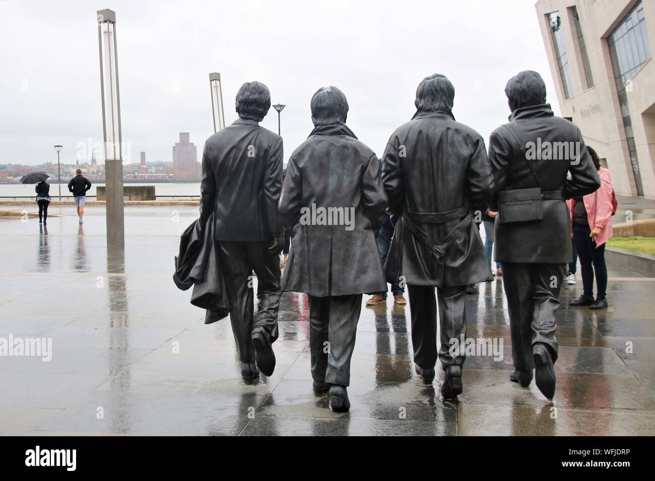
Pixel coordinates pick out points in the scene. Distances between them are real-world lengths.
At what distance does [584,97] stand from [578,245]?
40436mm

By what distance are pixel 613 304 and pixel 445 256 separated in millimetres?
4329

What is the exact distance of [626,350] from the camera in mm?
6023

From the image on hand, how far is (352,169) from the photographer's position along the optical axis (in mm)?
4703

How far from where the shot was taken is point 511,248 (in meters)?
5.01

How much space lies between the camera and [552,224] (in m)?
4.93

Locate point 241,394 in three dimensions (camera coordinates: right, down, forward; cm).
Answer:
(-60, 109, 491)

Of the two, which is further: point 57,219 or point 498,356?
point 57,219

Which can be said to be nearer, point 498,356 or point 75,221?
point 498,356

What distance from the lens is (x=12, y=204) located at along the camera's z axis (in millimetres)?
38719

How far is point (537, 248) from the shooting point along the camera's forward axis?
4930mm

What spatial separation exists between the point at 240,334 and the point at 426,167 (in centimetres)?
189

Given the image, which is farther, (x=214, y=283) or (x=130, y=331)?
(x=130, y=331)

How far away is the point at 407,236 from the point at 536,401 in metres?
1.43

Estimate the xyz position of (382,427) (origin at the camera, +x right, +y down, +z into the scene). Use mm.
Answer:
(331, 1133, 4223)

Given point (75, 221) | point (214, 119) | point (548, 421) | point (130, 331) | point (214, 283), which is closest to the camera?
point (548, 421)

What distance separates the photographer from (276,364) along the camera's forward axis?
5.75 meters

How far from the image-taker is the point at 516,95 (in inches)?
197

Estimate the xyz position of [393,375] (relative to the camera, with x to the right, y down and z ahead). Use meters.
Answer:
(0.51, 1.04, 5.38)

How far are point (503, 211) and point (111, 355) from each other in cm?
347

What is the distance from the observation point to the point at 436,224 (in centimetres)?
489

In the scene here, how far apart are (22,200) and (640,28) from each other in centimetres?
4007

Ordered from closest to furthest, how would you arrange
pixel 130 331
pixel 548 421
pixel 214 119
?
1. pixel 548 421
2. pixel 130 331
3. pixel 214 119
